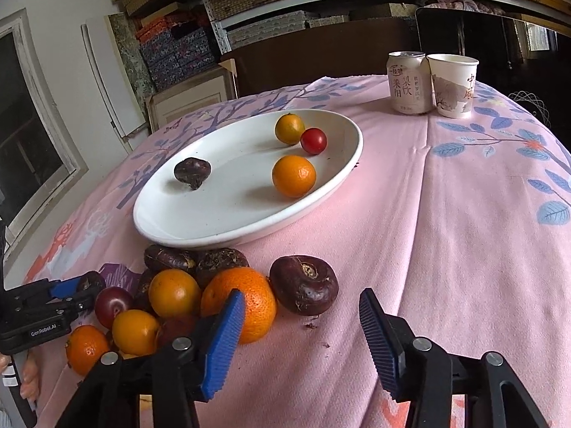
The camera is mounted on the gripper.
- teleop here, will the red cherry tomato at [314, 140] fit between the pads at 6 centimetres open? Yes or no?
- Yes.
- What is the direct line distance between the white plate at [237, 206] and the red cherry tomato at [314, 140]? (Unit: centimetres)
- 10.6 centimetres.
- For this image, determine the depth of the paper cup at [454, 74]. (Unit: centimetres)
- 24.1 centimetres.
